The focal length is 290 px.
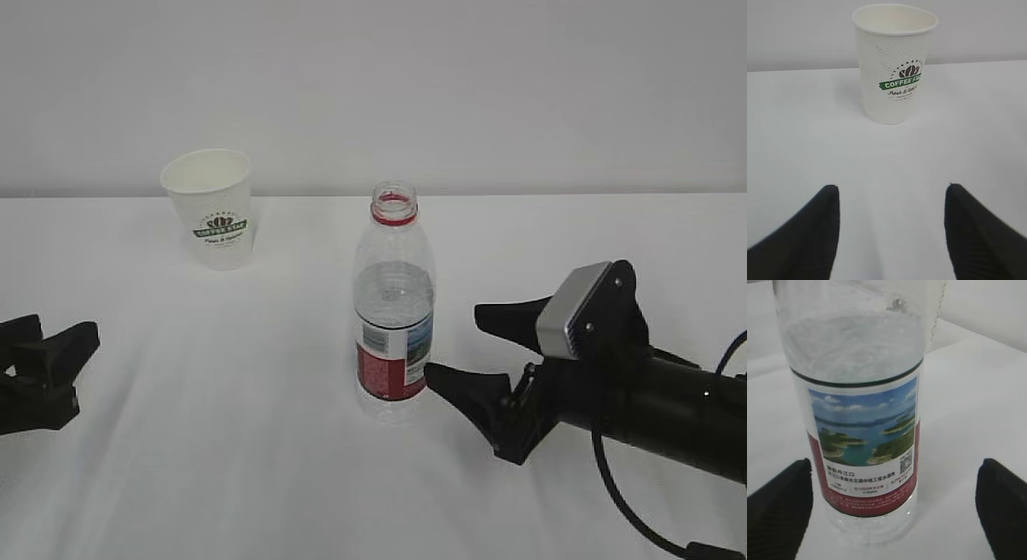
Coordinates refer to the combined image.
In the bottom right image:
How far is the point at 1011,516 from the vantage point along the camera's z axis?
0.085m

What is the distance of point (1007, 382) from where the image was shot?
1.127 feet

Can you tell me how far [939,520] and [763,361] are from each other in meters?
0.325

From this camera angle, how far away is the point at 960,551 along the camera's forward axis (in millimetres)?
187

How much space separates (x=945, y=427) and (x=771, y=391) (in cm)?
20.7

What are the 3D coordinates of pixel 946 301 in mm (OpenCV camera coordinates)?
(107, -213, 508)

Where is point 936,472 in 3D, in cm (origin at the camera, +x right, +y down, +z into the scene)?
(4.1, 4.3, 23.9)

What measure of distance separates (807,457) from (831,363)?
0.163 m

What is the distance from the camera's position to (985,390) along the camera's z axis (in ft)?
1.092

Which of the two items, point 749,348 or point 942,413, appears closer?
point 942,413

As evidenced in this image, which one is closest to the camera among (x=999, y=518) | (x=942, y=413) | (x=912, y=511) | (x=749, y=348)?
(x=999, y=518)

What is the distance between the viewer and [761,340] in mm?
459

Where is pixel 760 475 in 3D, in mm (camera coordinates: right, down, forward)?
(-104, 45, 243)

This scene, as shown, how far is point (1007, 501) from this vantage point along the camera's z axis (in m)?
0.088

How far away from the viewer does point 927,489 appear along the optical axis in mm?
225

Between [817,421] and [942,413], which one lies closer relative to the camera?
[817,421]

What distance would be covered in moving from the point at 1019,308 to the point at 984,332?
0.073 m

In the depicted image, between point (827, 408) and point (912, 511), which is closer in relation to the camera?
point (827, 408)

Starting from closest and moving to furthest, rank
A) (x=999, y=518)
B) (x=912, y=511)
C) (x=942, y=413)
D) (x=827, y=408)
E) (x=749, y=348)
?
1. (x=999, y=518)
2. (x=827, y=408)
3. (x=912, y=511)
4. (x=942, y=413)
5. (x=749, y=348)

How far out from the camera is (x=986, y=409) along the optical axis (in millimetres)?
303

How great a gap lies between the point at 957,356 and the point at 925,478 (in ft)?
0.745

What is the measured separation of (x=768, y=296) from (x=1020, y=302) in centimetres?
52.3

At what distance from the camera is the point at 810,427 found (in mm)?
137
